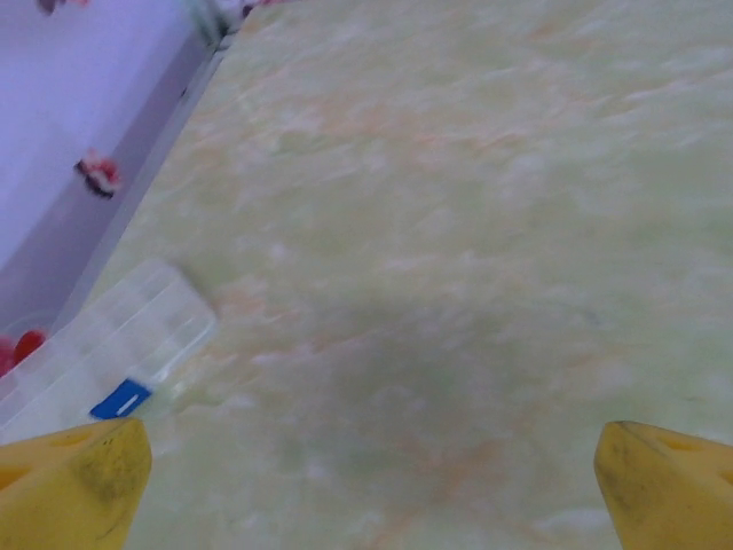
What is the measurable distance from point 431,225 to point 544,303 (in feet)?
0.254

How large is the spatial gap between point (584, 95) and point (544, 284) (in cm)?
14.4

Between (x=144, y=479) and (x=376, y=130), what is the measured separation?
0.272 m

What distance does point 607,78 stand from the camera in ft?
0.949

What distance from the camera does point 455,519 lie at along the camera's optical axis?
0.589 feet

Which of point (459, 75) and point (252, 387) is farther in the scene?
point (459, 75)

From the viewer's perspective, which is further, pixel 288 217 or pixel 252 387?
pixel 288 217

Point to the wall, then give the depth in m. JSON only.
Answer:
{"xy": [69, 138], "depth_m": 0.365}

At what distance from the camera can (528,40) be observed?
12.98 inches

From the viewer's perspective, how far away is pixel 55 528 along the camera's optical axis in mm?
66

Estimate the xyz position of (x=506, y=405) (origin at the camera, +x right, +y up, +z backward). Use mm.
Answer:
(62, -58, -198)

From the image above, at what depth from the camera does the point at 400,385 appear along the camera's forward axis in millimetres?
215

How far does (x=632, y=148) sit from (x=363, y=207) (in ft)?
0.523

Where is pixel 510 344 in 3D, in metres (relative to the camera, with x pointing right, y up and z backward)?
(0.068, -0.033, -0.212)

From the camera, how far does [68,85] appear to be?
1.187 feet

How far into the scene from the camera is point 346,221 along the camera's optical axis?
0.278 m

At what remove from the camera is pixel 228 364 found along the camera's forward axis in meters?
0.244

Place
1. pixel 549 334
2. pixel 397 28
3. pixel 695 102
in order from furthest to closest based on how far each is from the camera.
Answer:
pixel 397 28
pixel 695 102
pixel 549 334
